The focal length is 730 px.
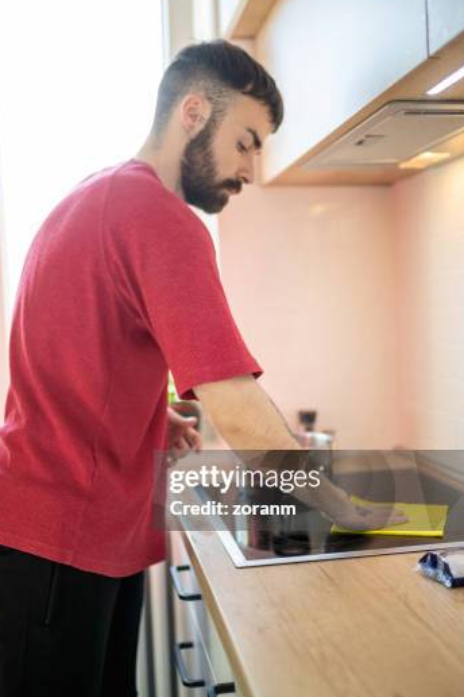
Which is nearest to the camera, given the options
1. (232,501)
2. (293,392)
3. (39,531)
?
(39,531)

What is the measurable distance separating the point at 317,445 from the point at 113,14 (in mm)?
1219

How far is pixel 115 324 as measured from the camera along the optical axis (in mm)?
1026

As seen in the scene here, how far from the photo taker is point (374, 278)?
1833 mm

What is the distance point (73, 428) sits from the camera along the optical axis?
3.43 ft

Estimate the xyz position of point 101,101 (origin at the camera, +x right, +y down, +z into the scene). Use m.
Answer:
(-0.34, -0.64, 1.88)

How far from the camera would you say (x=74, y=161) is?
188 cm

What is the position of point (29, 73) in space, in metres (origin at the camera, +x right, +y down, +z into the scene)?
(-0.52, -0.70, 1.86)

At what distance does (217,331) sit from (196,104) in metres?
0.42

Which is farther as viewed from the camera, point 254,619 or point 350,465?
point 350,465

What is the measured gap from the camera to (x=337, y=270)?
71.7 inches

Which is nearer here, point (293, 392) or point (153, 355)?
point (153, 355)

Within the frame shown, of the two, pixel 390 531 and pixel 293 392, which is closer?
pixel 390 531

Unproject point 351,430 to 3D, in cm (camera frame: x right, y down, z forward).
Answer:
(30, 20, 183)

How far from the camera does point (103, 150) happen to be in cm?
189

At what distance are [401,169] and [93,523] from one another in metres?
1.05

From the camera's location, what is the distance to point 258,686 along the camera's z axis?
0.70 m

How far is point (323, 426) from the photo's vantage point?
1830 millimetres

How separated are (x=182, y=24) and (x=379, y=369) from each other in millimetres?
1013

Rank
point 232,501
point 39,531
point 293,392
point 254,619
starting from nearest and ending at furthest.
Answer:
point 254,619 → point 39,531 → point 232,501 → point 293,392

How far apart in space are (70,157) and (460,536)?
4.39 feet

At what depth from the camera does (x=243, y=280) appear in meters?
1.79

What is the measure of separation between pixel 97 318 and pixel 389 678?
0.58 meters
